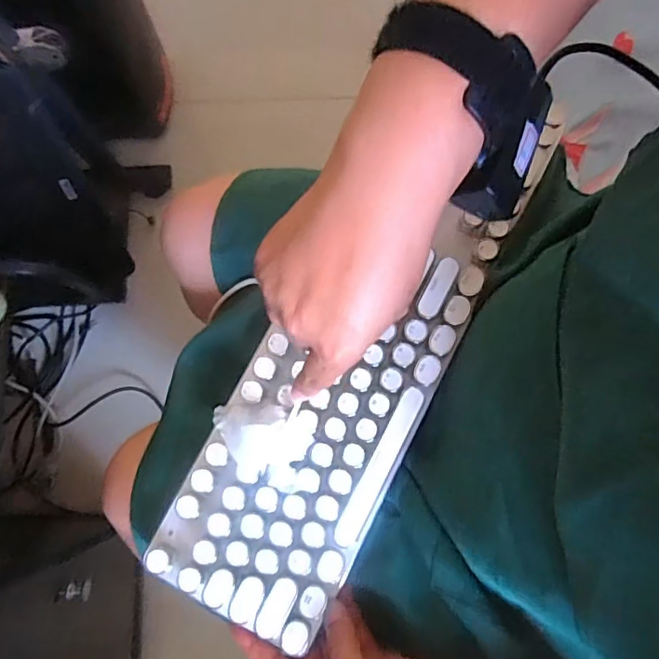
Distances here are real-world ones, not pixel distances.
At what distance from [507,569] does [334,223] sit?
0.206 meters

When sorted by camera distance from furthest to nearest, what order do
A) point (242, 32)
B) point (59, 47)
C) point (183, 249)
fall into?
point (242, 32) > point (59, 47) > point (183, 249)

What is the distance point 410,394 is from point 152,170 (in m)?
0.824

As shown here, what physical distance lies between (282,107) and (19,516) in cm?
88.4

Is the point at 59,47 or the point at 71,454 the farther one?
the point at 71,454

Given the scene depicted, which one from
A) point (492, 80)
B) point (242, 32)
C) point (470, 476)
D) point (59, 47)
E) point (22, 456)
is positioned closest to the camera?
point (492, 80)

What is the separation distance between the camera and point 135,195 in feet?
3.358

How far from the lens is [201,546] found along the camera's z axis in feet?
1.158

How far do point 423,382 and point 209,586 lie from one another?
193 millimetres

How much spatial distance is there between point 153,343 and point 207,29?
1.648 metres

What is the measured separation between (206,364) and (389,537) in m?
0.184

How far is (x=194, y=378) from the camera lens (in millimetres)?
419

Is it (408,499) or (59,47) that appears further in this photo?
(59,47)

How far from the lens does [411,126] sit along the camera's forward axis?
23.1cm

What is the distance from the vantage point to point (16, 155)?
0.765 meters

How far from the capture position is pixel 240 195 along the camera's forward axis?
44.9 centimetres

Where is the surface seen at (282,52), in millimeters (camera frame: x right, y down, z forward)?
(-201, -1182, 2342)

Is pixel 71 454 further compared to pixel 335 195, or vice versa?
pixel 71 454

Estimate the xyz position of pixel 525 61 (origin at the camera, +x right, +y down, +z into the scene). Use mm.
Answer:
(83, -113, 234)

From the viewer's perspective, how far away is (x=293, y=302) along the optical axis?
266 mm

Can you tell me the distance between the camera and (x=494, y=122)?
0.782 feet

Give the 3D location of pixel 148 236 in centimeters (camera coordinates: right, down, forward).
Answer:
(-33.8, -17.3, 101.6)

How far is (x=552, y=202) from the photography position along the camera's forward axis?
1.422 feet
